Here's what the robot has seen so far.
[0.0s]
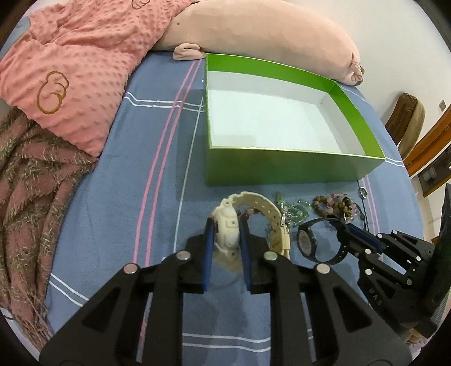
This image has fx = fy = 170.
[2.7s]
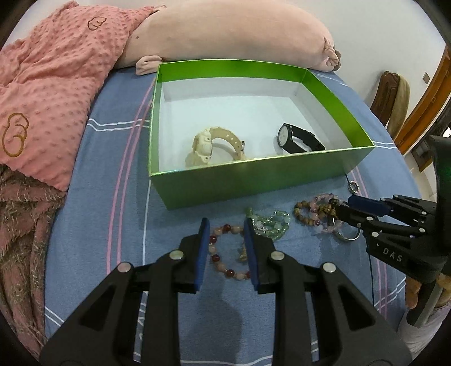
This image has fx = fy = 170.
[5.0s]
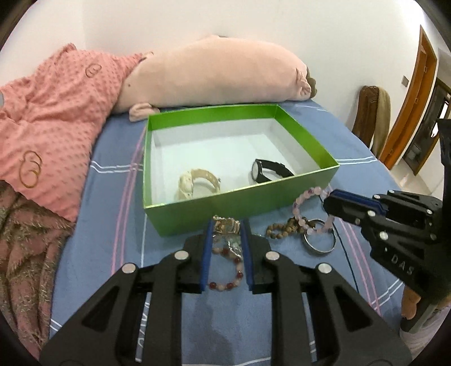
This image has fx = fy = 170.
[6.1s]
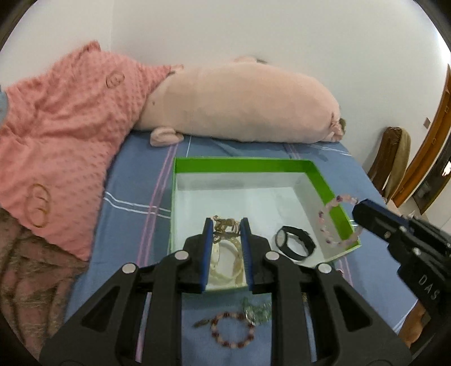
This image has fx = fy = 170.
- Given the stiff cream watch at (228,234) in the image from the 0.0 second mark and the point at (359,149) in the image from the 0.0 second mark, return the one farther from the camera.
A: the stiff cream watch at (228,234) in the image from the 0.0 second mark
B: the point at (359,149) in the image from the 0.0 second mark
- B
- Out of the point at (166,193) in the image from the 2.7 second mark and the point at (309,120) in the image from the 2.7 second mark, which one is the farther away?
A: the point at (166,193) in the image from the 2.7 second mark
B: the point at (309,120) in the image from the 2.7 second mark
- B
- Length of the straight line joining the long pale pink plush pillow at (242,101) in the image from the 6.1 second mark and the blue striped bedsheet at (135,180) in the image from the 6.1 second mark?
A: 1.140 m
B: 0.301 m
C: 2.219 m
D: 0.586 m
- B
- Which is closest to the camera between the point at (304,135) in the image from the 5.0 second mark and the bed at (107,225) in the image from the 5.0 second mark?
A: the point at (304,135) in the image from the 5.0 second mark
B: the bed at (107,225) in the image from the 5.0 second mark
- B
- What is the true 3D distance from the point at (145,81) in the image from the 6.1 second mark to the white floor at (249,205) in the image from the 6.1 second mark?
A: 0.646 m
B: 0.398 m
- B
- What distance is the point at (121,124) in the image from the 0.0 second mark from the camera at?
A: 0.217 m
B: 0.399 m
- A
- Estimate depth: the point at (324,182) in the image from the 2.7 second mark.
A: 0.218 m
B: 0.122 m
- A
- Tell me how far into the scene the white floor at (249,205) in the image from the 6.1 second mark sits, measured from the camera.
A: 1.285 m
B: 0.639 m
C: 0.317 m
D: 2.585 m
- C
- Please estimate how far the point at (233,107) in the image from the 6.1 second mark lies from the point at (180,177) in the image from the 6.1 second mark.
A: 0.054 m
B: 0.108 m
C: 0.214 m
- C
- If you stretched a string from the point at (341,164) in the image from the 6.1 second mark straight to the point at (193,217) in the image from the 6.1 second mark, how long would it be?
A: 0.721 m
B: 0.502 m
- B
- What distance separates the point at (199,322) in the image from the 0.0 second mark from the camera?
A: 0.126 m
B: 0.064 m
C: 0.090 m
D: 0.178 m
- A
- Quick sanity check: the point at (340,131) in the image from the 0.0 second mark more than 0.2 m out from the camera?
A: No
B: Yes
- B
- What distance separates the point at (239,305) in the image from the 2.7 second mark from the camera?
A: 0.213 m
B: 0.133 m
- B
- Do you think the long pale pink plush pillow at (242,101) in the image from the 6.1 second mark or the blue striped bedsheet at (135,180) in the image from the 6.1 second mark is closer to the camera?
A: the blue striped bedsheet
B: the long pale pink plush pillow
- A
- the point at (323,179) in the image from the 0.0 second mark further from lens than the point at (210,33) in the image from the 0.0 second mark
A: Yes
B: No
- B
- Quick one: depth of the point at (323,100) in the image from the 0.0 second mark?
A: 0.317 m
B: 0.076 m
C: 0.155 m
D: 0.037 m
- A
